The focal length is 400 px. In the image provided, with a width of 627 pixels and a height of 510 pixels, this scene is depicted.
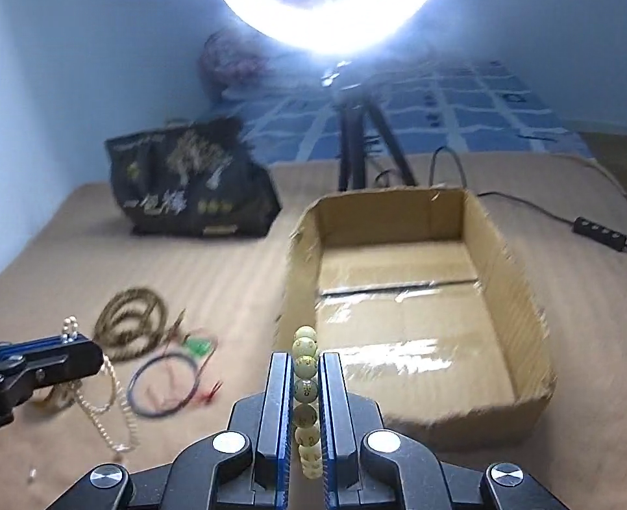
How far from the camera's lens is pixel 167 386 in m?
0.320

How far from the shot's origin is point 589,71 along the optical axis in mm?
1286

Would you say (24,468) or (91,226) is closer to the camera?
(24,468)

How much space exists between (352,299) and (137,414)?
22.0 centimetres

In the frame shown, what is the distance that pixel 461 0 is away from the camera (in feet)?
4.171

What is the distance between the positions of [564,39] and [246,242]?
161.7 centimetres

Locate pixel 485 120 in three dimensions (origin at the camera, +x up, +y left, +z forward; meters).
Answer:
(0.289, -0.371, 0.771)

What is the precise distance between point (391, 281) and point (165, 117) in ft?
3.026

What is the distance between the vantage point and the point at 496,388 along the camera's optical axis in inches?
10.11

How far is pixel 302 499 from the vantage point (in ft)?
0.741

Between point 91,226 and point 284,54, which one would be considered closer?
point 91,226

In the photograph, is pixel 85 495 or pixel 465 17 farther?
pixel 465 17

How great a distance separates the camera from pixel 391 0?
0.326 meters

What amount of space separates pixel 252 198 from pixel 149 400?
26.0cm

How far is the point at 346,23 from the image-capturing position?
1.185 ft

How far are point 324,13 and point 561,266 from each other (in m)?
0.357

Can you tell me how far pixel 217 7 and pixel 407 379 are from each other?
56.82 inches

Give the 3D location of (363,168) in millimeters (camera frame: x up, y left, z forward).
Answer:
(96, -55, 437)

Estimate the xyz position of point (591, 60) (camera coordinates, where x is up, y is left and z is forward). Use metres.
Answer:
(0.833, -1.194, 1.256)

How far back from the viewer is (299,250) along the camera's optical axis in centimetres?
36.7

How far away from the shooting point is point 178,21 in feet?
3.393

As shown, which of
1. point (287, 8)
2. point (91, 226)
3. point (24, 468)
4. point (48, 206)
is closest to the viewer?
point (24, 468)

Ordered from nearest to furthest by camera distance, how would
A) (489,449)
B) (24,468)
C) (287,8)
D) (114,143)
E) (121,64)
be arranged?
(489,449)
(24,468)
(287,8)
(114,143)
(121,64)
